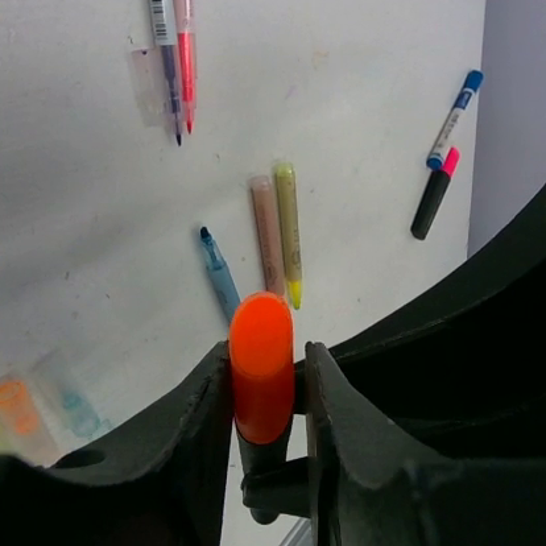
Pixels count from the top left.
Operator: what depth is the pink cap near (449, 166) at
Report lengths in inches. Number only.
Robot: 21.4
